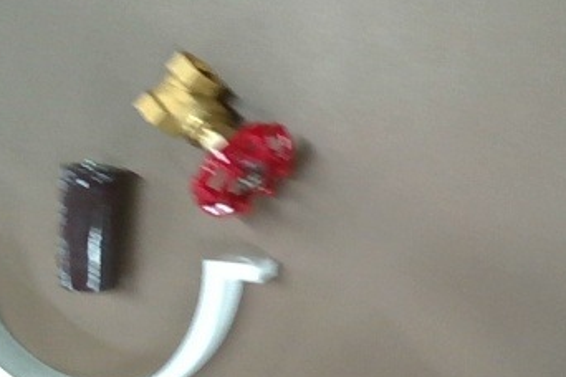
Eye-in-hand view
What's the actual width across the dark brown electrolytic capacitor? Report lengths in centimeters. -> 3.2 centimetres.
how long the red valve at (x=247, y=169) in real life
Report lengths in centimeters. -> 5.1 centimetres.
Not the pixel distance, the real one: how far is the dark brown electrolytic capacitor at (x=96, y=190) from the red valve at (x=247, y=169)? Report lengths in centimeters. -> 8.4 centimetres.
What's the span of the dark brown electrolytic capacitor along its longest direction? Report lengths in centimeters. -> 6.4 centimetres.
